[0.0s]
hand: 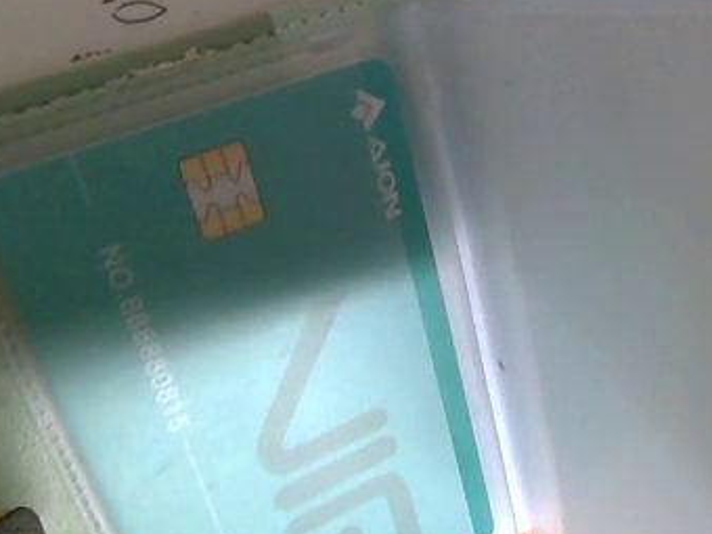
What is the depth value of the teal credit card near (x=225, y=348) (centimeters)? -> 11.7 cm
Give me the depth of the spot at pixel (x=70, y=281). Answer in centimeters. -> 10.6 cm
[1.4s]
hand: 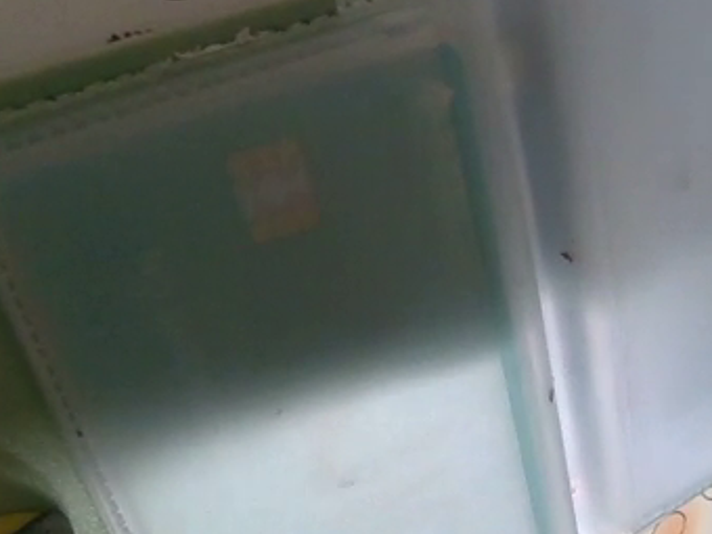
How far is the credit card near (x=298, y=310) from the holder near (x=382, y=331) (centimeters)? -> 1.2 cm
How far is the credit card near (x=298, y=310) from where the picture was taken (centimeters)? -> 10.1 cm
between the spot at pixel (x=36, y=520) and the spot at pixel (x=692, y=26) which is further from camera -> the spot at pixel (x=692, y=26)
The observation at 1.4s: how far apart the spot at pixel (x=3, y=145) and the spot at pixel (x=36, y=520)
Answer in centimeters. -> 4.0 cm
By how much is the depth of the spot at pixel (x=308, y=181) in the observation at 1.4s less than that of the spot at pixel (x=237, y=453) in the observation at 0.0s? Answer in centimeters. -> 2.5 cm
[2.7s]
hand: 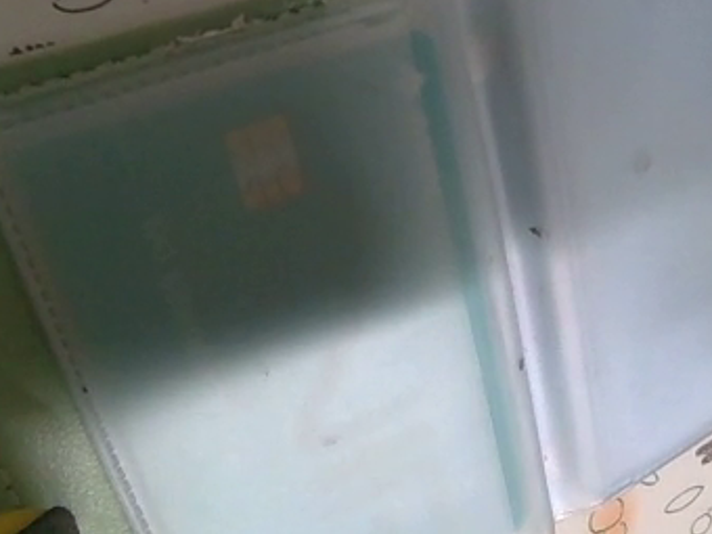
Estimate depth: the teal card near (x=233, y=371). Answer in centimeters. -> 11.6 cm
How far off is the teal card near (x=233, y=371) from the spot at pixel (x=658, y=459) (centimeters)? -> 9.5 cm
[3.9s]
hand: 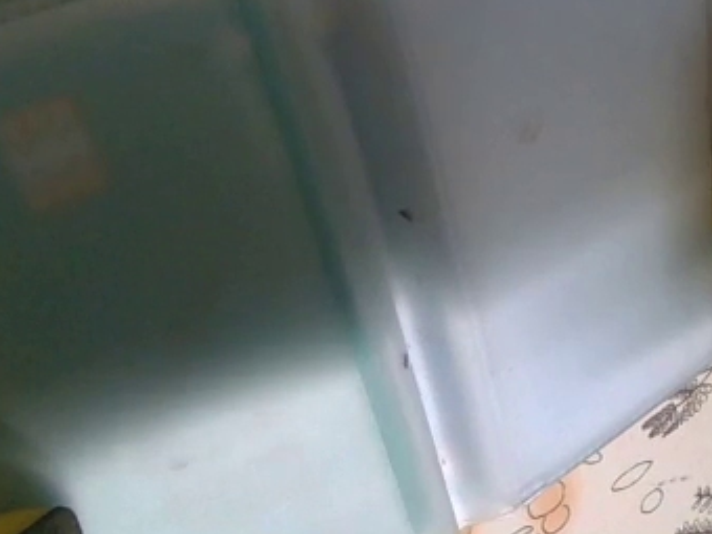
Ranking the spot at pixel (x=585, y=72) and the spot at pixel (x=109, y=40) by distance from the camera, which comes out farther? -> the spot at pixel (x=585, y=72)
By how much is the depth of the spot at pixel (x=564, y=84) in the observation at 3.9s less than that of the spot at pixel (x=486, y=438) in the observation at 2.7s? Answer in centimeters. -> 2.3 cm
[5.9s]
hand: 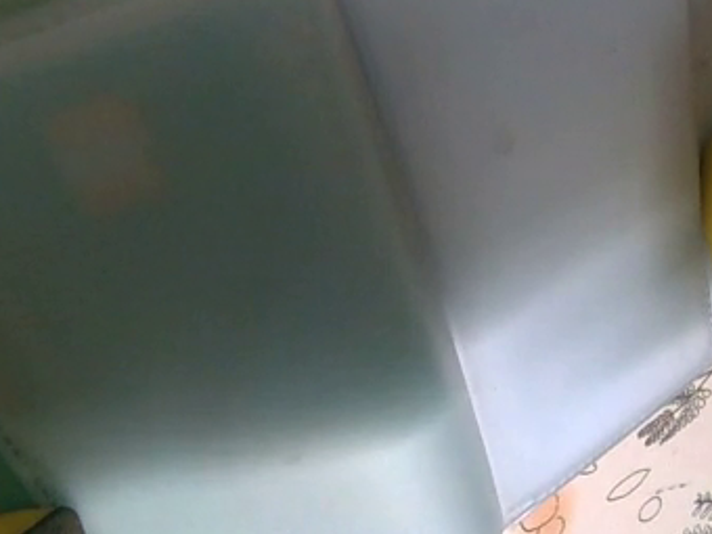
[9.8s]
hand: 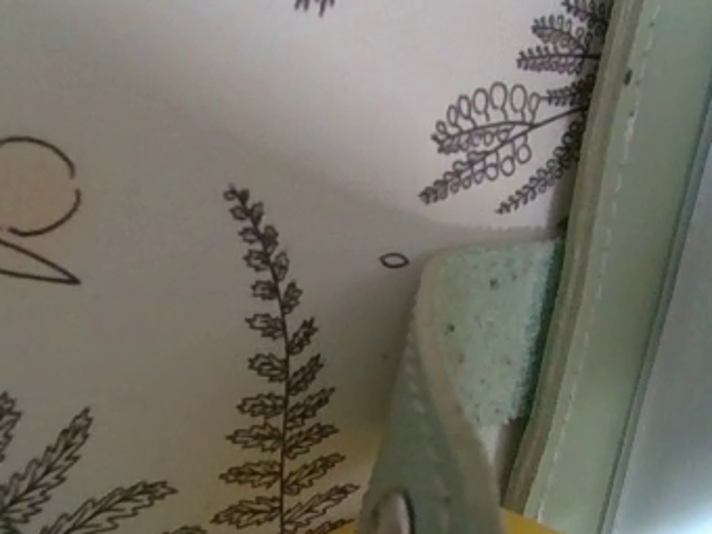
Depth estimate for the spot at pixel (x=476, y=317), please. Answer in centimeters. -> 8.6 cm
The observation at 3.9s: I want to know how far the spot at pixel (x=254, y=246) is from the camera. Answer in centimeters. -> 10.3 cm
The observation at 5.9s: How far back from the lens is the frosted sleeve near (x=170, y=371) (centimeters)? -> 9.7 cm
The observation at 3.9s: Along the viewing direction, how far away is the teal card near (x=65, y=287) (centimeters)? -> 9.4 cm
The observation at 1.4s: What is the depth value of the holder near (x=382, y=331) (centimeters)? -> 10.7 cm
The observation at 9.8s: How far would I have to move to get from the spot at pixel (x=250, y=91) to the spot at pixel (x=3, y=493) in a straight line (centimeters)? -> 3.7 cm
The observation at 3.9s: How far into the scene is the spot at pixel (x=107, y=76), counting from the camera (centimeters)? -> 9.1 cm
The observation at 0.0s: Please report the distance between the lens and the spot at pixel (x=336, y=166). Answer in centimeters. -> 11.7 cm
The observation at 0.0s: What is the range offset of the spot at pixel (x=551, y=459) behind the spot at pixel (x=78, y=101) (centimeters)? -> 3.3 cm
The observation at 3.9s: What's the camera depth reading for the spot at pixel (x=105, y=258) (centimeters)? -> 9.5 cm
